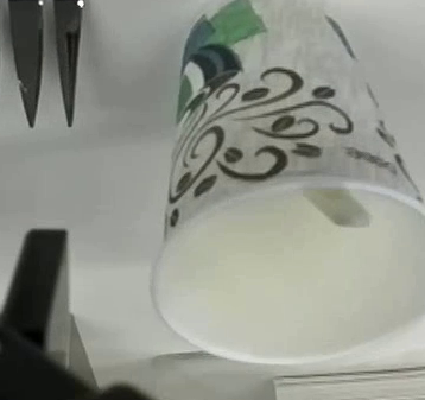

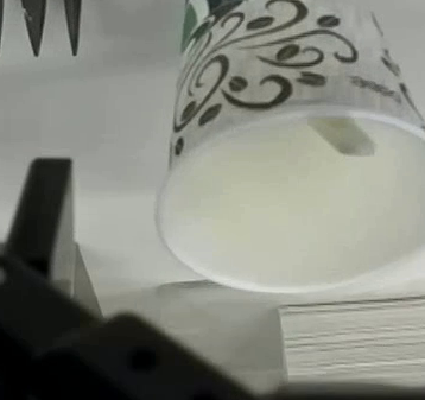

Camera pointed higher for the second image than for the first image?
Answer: No
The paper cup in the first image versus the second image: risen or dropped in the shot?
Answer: Dropped
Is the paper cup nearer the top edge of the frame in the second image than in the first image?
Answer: Yes
